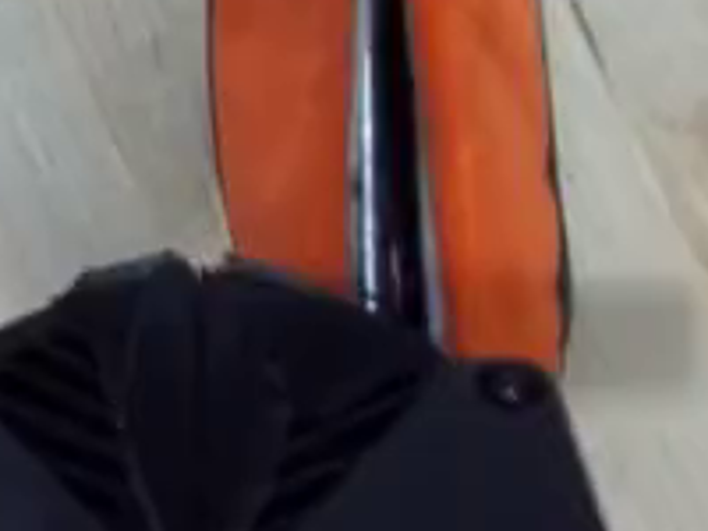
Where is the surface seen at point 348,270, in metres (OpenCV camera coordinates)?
(-0.002, 0.001, 0.282)

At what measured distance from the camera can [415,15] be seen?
10.94 inches

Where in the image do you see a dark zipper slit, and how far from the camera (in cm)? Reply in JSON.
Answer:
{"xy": [369, 111], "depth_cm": 27.7}

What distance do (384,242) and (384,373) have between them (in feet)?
0.407

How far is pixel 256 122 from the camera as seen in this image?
311 mm

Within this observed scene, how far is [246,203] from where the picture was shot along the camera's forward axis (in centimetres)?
31.8

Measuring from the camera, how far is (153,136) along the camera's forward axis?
36.5 cm

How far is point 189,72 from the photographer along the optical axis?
366 mm

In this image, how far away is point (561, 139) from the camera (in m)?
0.379

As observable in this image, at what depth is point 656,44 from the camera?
38.1 centimetres

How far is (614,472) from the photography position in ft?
1.256

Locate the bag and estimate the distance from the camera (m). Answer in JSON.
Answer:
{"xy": [387, 40], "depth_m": 0.277}

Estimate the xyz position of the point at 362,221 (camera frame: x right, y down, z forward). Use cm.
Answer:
(0.1, -1.0, 27.9)

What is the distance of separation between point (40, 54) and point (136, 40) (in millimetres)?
28

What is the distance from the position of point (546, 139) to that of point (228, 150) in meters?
0.081

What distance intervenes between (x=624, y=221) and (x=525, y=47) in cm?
8.2
